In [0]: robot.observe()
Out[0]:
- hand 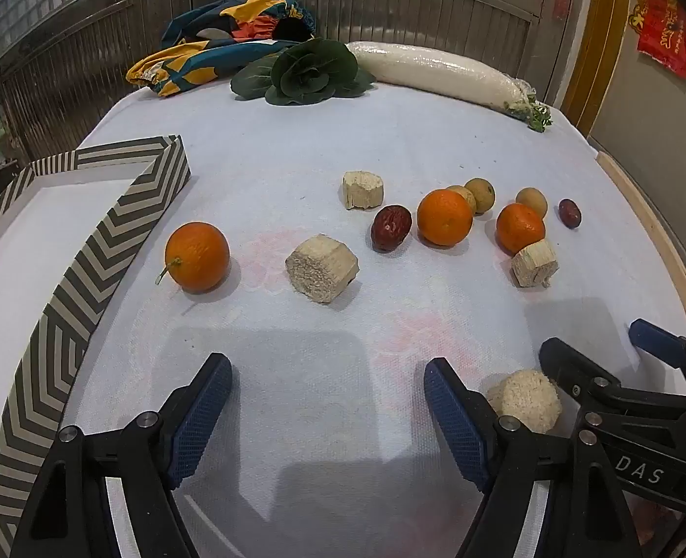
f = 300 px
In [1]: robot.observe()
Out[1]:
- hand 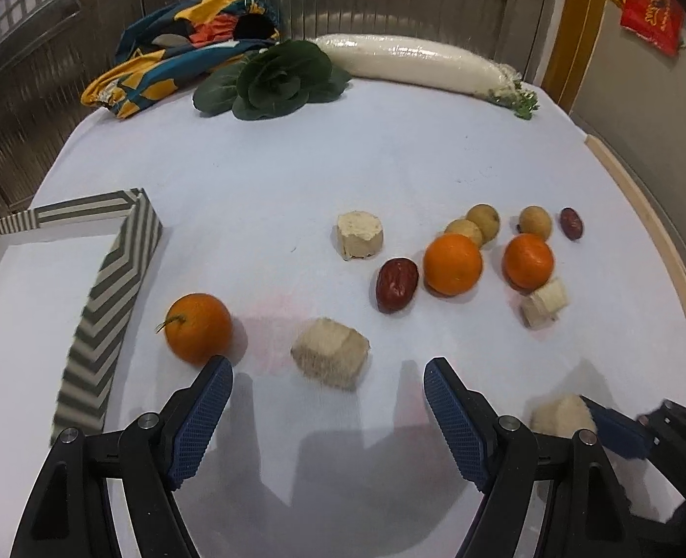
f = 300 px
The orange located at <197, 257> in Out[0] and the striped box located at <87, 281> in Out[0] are six centimetres apart.
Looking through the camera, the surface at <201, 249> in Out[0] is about twelve centimetres away.
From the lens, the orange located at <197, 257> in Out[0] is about twelve centimetres away.
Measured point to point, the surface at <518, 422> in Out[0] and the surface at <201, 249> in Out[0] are fourteen centimetres apart.
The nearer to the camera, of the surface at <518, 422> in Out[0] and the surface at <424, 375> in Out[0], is the surface at <518, 422> in Out[0].
